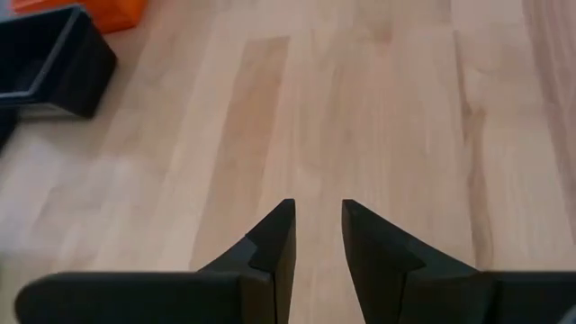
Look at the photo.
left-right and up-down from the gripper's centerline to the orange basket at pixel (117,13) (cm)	22.2 to the left; 10.8 up
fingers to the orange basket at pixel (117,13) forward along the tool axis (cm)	29.6
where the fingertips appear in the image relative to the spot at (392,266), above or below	above
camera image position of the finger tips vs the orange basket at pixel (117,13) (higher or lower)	lower
